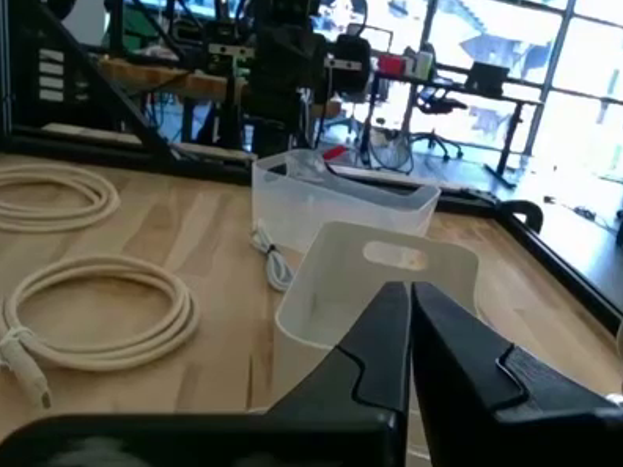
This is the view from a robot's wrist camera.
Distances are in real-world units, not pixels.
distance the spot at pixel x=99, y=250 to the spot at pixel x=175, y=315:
14.2 centimetres
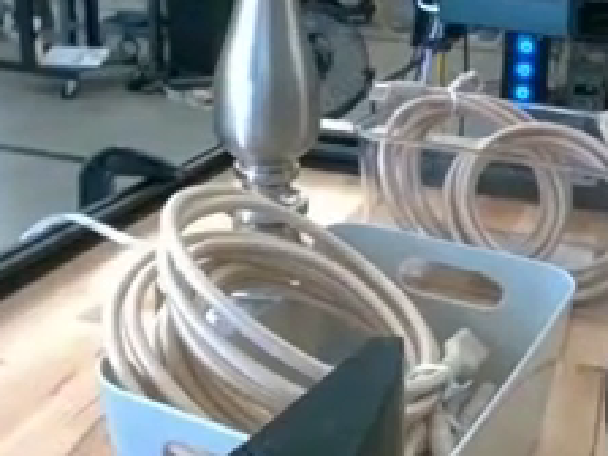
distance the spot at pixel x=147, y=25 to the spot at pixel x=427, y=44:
400.2 centimetres
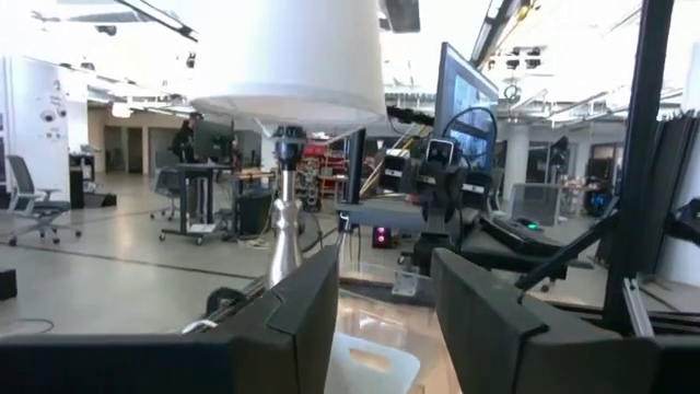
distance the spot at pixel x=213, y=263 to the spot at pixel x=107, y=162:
371.7 centimetres
